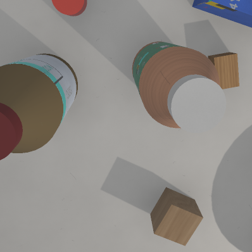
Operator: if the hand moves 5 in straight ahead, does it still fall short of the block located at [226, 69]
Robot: yep
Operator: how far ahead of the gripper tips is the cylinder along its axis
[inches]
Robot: about 8.8 in
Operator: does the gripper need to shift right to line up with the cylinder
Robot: nope
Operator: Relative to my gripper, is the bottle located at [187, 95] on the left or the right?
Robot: right
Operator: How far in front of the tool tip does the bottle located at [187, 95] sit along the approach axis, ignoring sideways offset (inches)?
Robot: about 3.7 in
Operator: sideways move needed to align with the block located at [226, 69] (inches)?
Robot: right by 3.2 in
